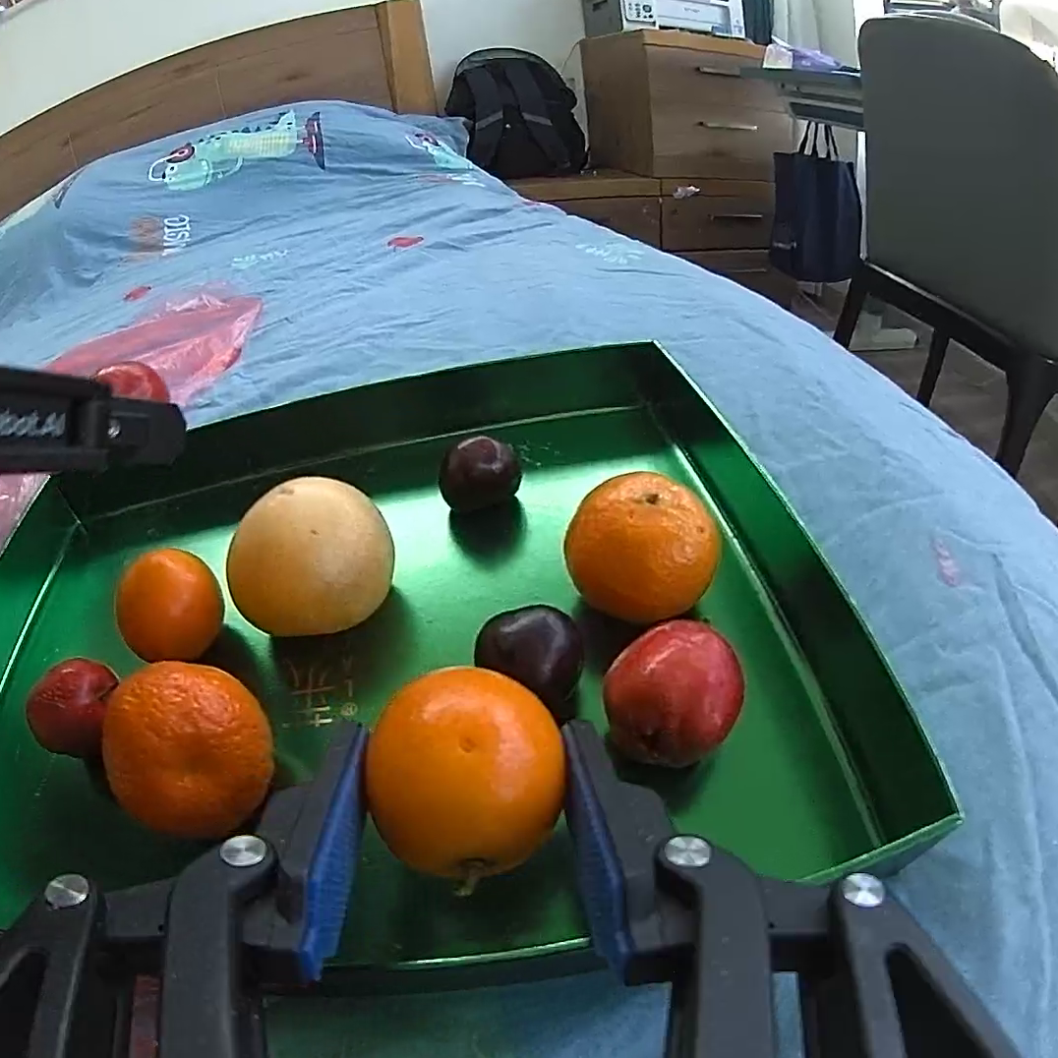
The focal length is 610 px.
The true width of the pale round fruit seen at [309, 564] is 5 centimeters.
